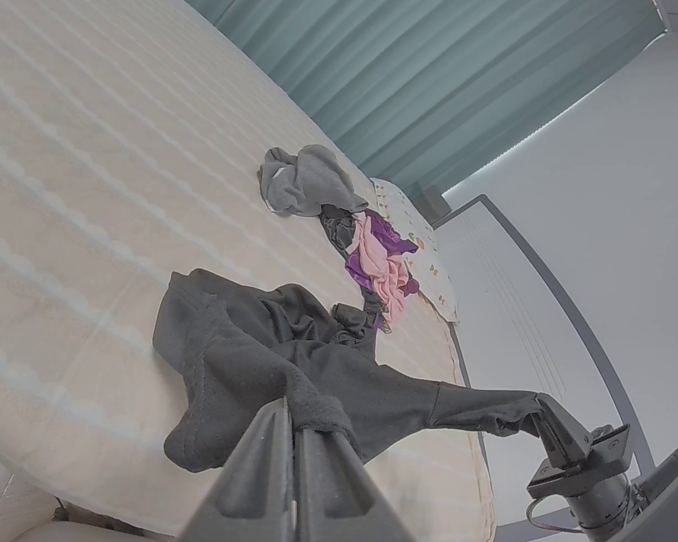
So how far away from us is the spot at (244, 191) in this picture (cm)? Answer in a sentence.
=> From the lens, the spot at (244, 191) is about 46.9 cm away.
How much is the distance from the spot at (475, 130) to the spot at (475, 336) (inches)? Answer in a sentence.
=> As the crow flies, the spot at (475, 130) to the spot at (475, 336) is 50.5 in.
